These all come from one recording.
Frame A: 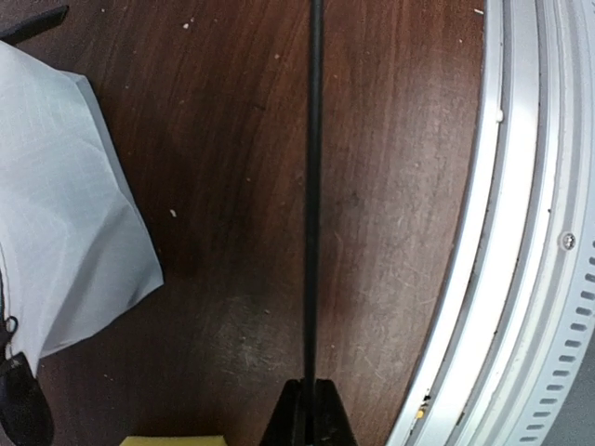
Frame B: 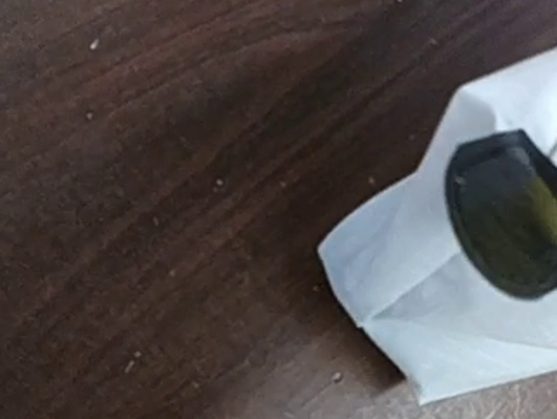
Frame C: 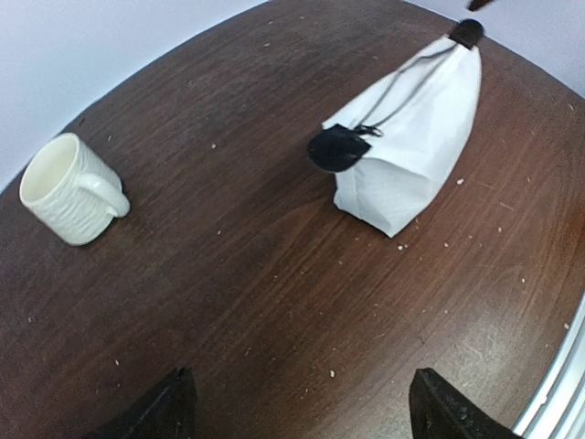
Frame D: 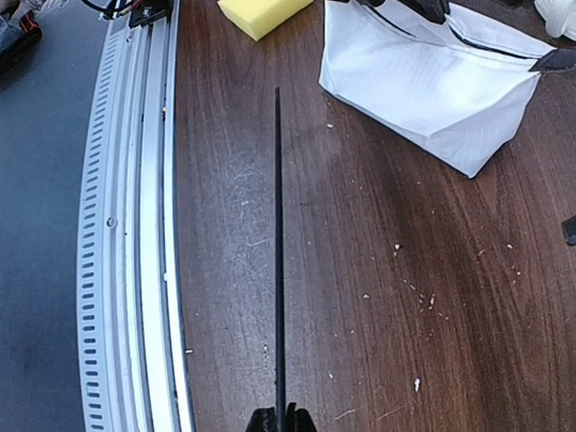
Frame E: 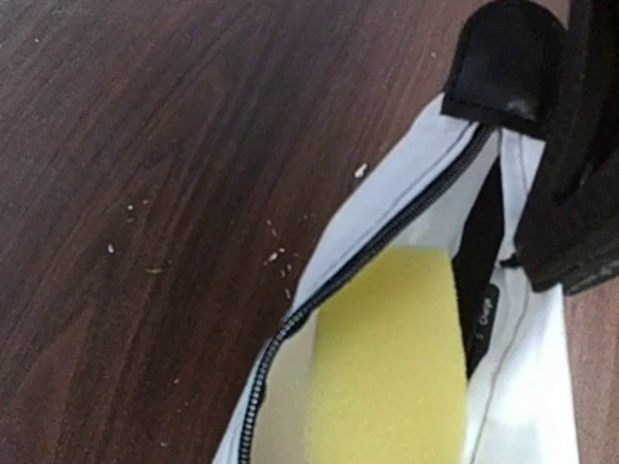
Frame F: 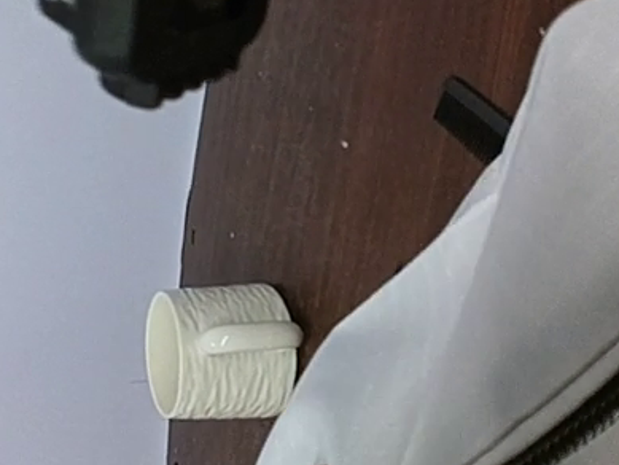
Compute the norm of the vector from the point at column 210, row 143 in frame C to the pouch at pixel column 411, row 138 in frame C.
23.1cm
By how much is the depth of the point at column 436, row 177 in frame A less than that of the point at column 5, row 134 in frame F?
34.8cm
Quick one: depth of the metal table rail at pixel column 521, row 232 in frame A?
15.1cm
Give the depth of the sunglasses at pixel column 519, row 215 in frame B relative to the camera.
10.0cm
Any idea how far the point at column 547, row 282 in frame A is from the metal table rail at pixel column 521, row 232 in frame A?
3.7cm
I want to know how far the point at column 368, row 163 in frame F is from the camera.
31.0cm
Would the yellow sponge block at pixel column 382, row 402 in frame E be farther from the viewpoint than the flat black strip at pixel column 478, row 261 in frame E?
Nope
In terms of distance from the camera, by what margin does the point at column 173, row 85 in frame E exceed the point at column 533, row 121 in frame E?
14.3cm
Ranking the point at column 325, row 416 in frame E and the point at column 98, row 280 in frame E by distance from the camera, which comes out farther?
The point at column 98, row 280 in frame E
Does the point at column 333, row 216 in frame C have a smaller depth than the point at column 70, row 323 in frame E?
Nope
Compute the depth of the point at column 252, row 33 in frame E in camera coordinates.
27.1cm
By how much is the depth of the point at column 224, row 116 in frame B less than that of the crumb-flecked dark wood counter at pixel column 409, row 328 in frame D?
3.7cm
